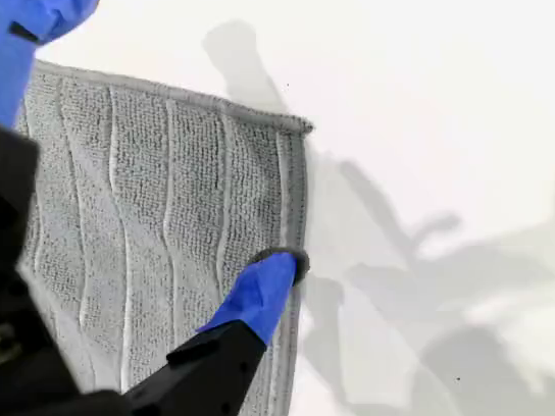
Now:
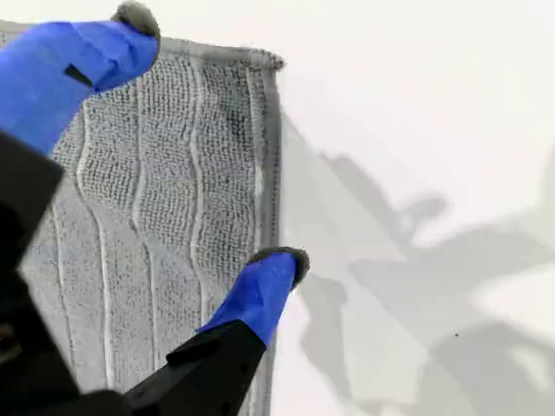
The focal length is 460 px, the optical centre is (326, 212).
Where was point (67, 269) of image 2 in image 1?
[93, 278]
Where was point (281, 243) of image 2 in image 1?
hidden
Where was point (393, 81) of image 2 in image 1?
[419, 135]
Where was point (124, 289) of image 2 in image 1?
[146, 301]
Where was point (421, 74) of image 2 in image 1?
[447, 132]
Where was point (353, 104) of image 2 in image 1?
[379, 152]
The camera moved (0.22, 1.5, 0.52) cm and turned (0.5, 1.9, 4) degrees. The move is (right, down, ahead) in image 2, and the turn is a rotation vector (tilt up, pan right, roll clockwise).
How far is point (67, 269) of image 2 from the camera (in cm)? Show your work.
Same point in image 1: (93, 278)
Lens distortion: small
With the camera's turn undone = (93, 278) rotated by (-0.5, -1.9, -4) degrees = (79, 300)
Parallax in y = 300 - 269 = 31 px
Pixels from centre = 300 - 212 = 88 px
Depth = (focal length * move down - pixels from centre * move ahead) / parallax = (460 * 1.5 - 88 * 0.52) / 31 = (690 - 45.76) / 31 = 644.24 / 31 = 20.8 cm
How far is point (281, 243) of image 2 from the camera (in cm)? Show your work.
Same point in image 1: hidden, so can't triangulate
Estimated depth: about 17.4 cm
